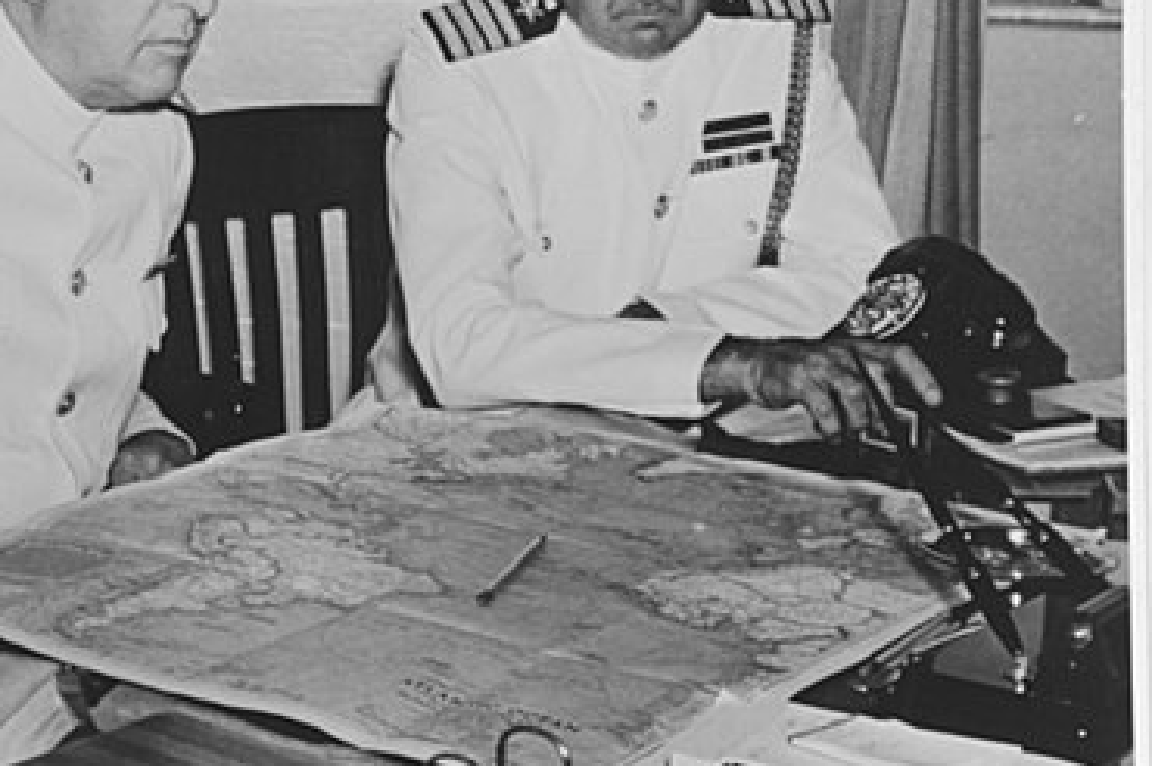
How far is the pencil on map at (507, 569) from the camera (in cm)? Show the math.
Edge pixels: (477, 604), (547, 534)
True size across the view ≈ 7.8 cm
Apparent size = √((547 − 477)² + (604 − 534)²) = 99 px
Focal length ≈ 2560 px
Depth = focal length × true size / apparent size = 2560 × 7.8 / 99 = 201.7 cm
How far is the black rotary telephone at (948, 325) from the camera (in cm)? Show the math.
Edge pixels: (877, 264), (1062, 383)
True size across the view ≈ 18.6 cm
Apparent size = √((1062 − 877)² + (383 − 264)²) = 220 px
Depth = focal length × true size / apparent size = 2560 × 18.6 / 220 = 216.4 cm
